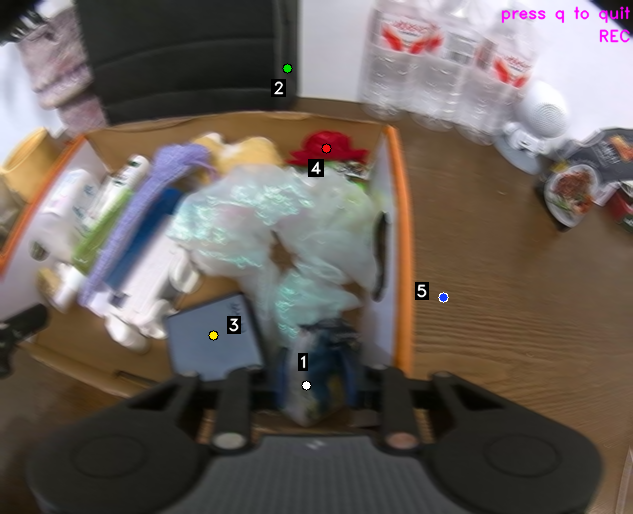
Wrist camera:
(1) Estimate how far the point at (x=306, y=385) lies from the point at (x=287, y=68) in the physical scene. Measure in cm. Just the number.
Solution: 31.3
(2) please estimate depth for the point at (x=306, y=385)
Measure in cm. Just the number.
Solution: 12.4
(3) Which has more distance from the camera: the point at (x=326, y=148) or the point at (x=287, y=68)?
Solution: point at (x=287, y=68)
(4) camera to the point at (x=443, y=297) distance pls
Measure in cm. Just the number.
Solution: 22.3
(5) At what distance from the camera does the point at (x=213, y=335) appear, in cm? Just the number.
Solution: 16.8
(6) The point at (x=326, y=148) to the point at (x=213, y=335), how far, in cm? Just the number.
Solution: 16.0
